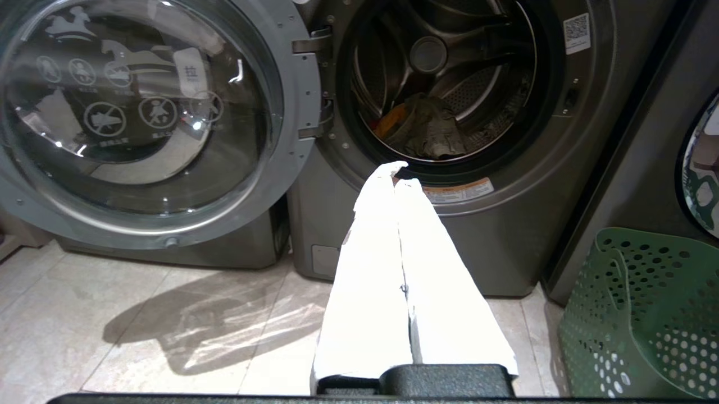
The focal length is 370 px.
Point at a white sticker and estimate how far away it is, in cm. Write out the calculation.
Pixel: (188, 59)
Endpoints: (178, 76), (205, 70)
Apparent size = √((205 - 178)² + (76 - 70)²) = 28 px
Real size ≈ 4.1 cm
Depth = focal length × real size / apparent size = 370 × 4.1 / 28 = 54.2 cm
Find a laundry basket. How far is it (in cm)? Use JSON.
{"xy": [640, 321], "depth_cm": 89.5}
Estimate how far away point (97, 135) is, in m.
0.573
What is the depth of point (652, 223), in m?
0.781
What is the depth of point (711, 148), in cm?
66.0
